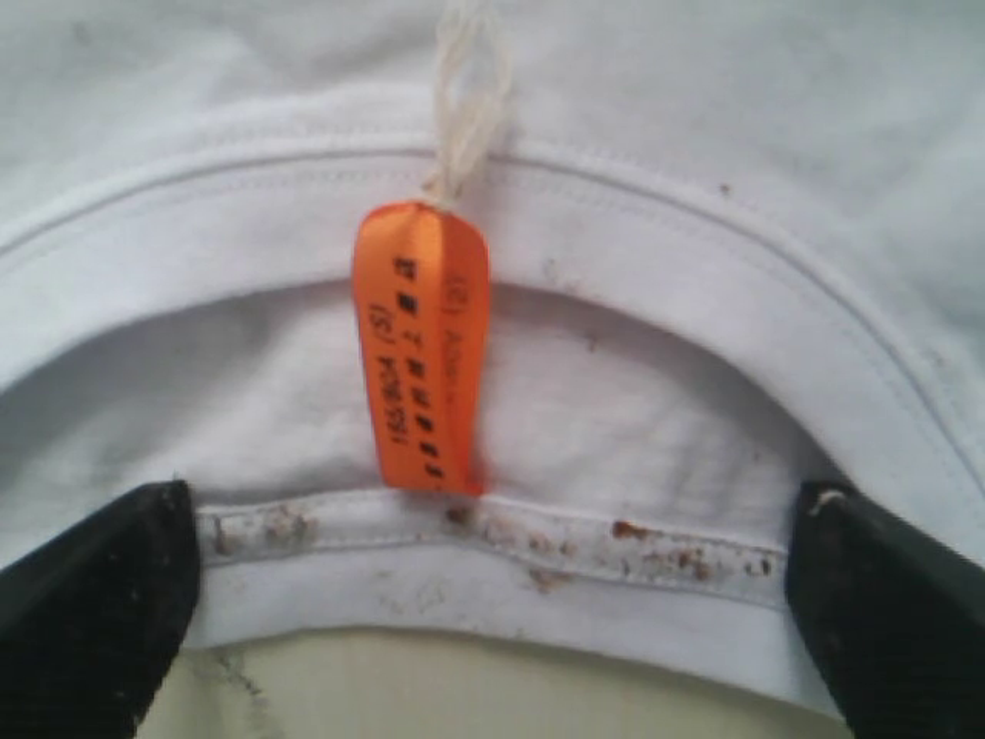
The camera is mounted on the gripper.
Next target the ribbed collar near (508, 562): what gripper-frame move gets the fingertips there in centimetres? Reply in plain English. 0.1 centimeters to the right, 0.6 centimeters down and 0.1 centimeters forward.
Tell me how to nudge the arm so it's aiming right at the tag near (424, 347). In centimetres, please. Reply in plain English. The offset is 1.0 centimeters to the left and 3.8 centimeters up.
